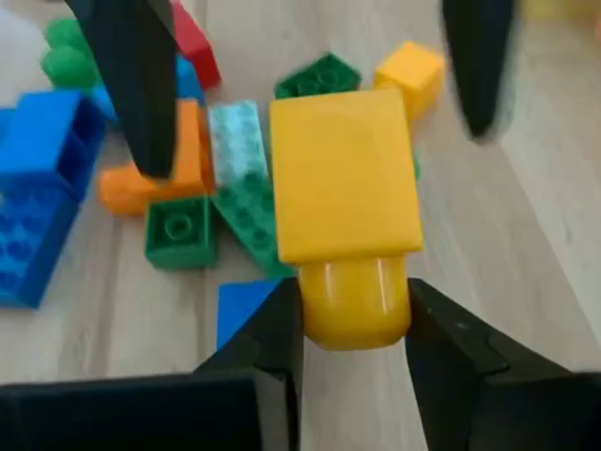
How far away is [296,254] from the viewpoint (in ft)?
0.30

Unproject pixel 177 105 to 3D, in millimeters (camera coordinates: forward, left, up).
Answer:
(116, 35, 34)

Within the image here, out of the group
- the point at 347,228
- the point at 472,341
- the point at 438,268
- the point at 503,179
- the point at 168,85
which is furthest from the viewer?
the point at 503,179

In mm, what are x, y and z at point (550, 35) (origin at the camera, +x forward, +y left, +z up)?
(301, -191, 145)

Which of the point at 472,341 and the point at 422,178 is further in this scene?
the point at 422,178

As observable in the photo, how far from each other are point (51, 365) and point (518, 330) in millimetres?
228

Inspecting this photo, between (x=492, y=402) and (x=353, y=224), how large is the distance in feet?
0.14

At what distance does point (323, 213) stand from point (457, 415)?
0.05 metres

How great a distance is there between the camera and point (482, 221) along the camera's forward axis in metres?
0.23

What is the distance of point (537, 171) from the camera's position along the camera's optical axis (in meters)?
0.24

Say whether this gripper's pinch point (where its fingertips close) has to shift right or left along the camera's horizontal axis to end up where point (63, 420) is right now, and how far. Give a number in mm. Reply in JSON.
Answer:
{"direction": "left", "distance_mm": 36}

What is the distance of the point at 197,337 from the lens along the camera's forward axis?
0.20 meters

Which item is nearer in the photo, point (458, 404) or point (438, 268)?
point (458, 404)

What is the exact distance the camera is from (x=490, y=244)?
217 mm

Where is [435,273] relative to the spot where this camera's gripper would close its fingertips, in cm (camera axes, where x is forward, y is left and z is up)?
(10.2, -5.6, -0.6)

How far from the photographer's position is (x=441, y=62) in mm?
248

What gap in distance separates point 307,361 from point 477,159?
0.16m

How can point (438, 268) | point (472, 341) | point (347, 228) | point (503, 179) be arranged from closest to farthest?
point (472, 341), point (347, 228), point (438, 268), point (503, 179)

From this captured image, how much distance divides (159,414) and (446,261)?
199mm

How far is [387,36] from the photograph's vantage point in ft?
1.02

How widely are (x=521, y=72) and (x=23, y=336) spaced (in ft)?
1.14

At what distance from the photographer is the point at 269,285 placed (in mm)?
180

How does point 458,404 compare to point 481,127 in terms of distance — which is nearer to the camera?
point 458,404

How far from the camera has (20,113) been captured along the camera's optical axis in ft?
0.80

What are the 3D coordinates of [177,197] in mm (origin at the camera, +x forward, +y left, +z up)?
(216, 65, 15)

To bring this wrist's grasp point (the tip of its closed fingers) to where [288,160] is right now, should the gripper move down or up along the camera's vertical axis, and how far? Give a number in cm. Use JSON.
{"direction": "up", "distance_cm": 3.4}

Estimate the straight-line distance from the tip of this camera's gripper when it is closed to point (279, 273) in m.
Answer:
0.10
